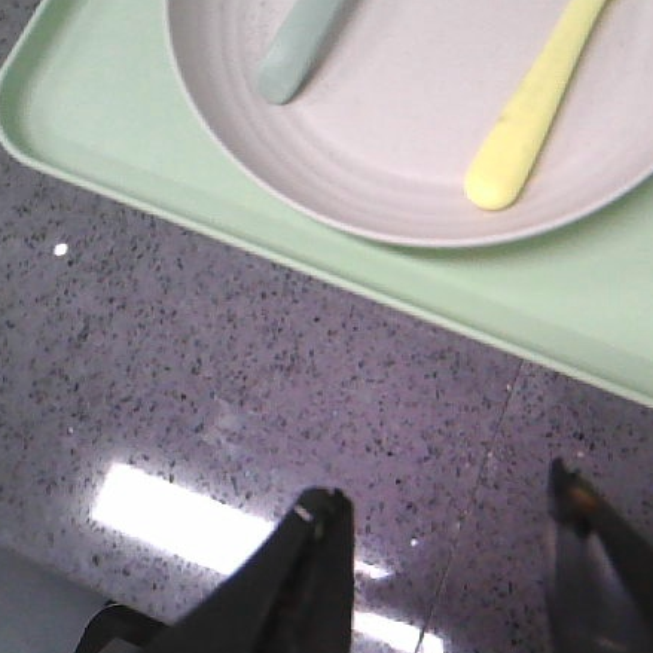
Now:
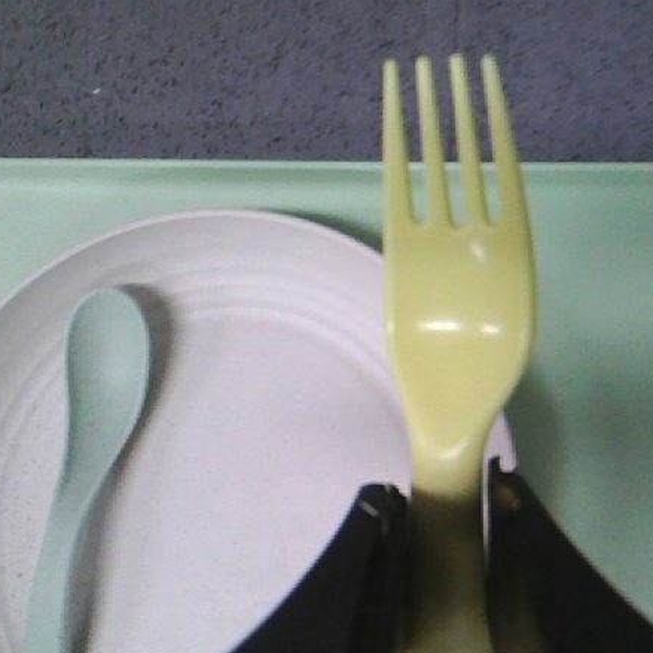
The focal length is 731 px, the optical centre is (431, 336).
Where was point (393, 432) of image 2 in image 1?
out of view
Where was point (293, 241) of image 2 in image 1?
out of view
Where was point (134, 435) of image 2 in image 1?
out of view
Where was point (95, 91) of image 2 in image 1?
out of view
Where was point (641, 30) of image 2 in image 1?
out of view
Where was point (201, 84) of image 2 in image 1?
out of view
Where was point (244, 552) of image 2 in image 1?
[459, 45]
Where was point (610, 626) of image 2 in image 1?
on the gripper
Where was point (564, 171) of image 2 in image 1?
out of view
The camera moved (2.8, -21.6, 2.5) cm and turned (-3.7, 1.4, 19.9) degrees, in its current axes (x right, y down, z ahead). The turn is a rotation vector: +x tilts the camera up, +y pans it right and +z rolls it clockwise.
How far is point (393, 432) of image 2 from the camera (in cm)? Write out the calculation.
In image 1: out of view, so can't triangulate
Depth: about 27.5 cm
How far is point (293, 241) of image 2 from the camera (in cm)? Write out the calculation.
In image 1: out of view, so can't triangulate
Depth: about 28.7 cm
